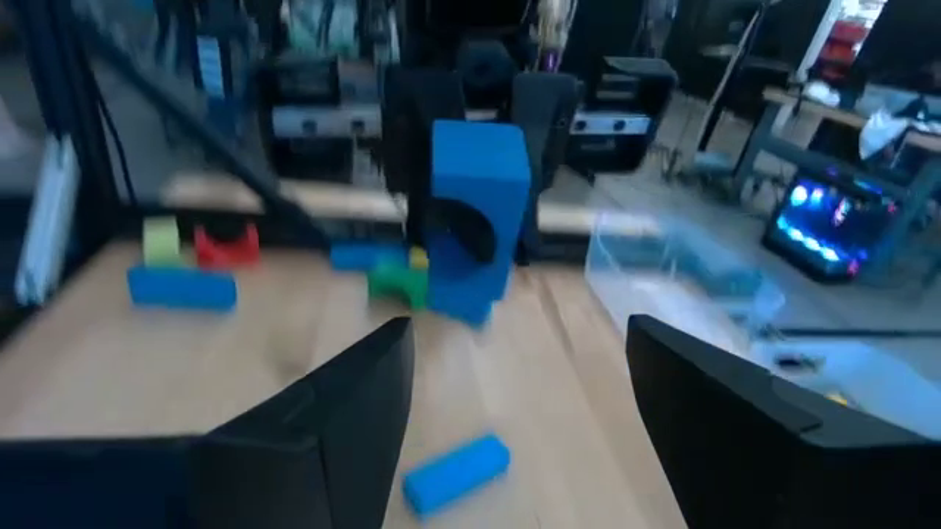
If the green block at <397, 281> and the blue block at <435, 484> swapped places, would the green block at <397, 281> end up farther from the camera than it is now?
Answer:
No
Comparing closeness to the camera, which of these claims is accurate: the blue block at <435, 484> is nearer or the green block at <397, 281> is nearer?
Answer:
The blue block is nearer
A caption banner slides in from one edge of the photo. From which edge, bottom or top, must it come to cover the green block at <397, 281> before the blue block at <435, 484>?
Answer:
Top
